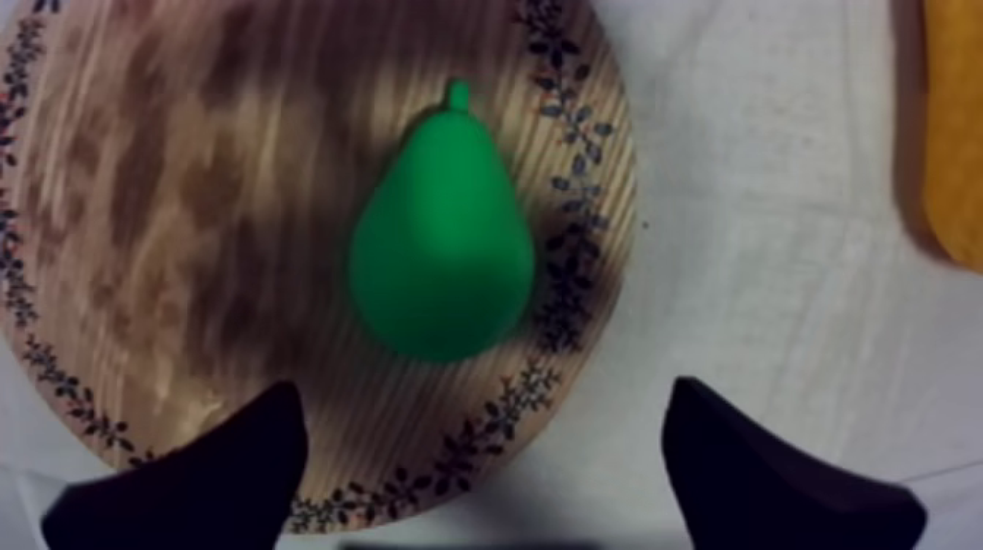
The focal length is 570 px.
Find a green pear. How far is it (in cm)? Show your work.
Location: (442, 255)
Endpoints: (396, 158), (479, 351)
Span in the image = √((479 - 396)² + (351 - 158)²) = 210 px
Real span ≈ 6.6 cm
Depth = focal length × real span / span in the image = 570 × 6.6 / 210 = 17.9 cm
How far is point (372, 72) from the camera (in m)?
0.199
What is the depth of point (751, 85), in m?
0.219
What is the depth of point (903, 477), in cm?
29.5
